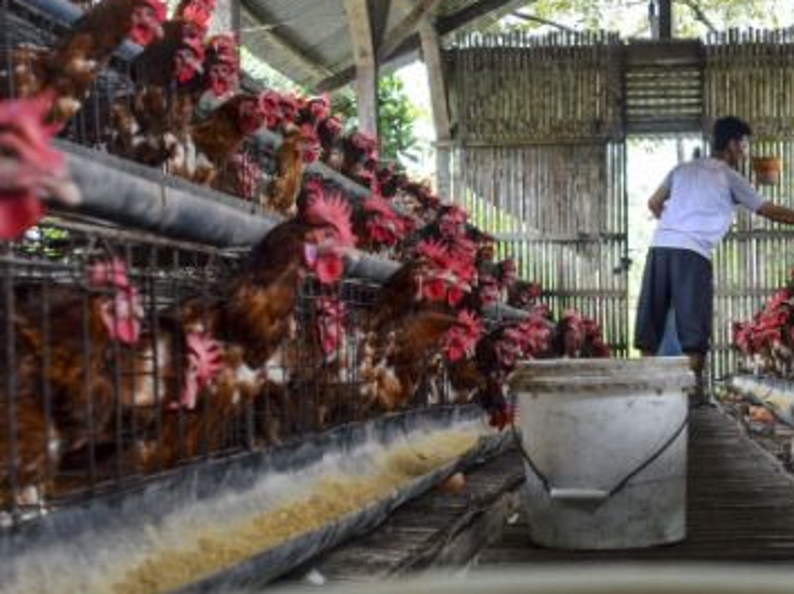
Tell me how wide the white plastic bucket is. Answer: ~30 centimeters.
